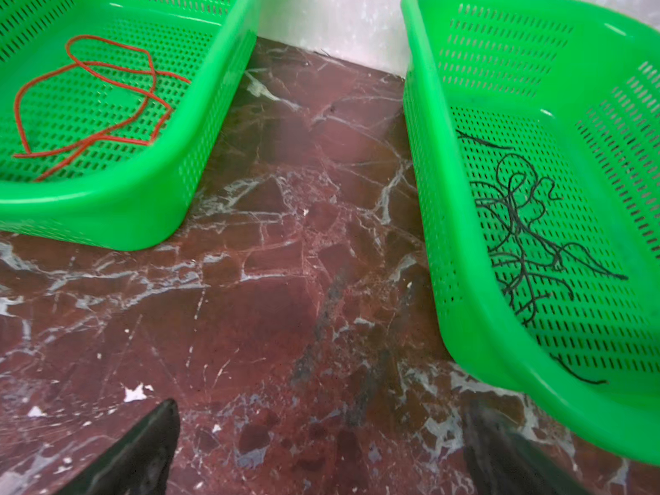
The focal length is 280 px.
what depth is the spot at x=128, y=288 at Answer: ~19.0 cm
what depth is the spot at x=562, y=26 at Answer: ~30.8 cm
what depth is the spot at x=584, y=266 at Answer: ~25.5 cm
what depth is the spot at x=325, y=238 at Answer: ~23.5 cm
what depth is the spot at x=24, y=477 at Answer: ~13.6 cm
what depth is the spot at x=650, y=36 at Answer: ~29.1 cm
